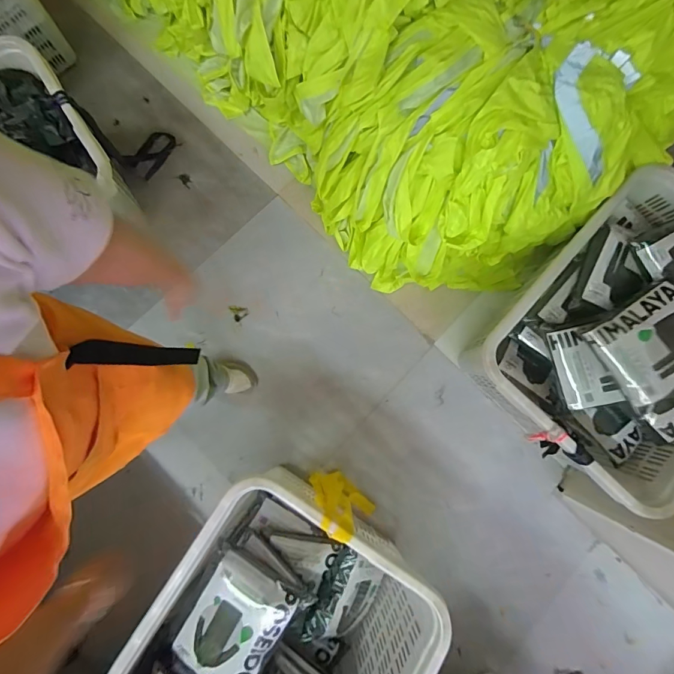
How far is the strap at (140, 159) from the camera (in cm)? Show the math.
Endpoints: (52, 95), (170, 156)
True size ≈ 43.8 cm
Size in pixels = √((170 - 52)² + (156 - 95)²) = 133 px
Focal length ≈ 390 px
Distance from the camera = focal length · true size / size in pixels = 390 · 43.8 / 133 = 128.4 cm
